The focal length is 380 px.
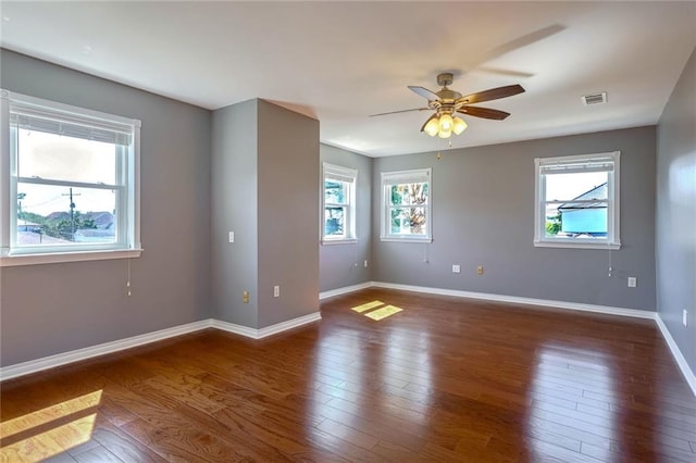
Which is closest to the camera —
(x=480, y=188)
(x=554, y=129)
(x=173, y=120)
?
(x=173, y=120)

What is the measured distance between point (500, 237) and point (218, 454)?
5.13 metres

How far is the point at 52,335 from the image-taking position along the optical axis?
10.2 ft

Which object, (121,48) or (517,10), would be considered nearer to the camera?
(517,10)

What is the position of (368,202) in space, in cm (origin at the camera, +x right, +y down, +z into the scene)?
(38, -54, 708)

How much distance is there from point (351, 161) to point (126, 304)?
4.20 meters

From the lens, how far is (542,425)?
227 cm

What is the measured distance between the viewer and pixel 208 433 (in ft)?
7.18

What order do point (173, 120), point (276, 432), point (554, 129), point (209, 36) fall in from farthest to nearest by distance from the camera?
point (554, 129), point (173, 120), point (209, 36), point (276, 432)

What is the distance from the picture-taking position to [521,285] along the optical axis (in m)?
5.78

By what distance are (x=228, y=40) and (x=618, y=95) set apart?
12.0ft

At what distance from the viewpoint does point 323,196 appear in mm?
5969

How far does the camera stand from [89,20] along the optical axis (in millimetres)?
2414

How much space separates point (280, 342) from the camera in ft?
12.4

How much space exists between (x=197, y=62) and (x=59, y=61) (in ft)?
3.62

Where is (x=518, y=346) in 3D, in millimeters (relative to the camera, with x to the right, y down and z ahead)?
(1694, 1142, 3764)

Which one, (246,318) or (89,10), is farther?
(246,318)

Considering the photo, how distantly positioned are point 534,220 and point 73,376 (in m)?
5.77

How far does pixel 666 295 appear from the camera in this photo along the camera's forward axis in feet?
13.2

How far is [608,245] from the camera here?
512cm

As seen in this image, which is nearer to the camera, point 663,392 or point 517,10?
point 517,10

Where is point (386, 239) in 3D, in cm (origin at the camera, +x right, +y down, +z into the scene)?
(72, 15, 707)

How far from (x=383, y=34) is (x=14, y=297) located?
336cm
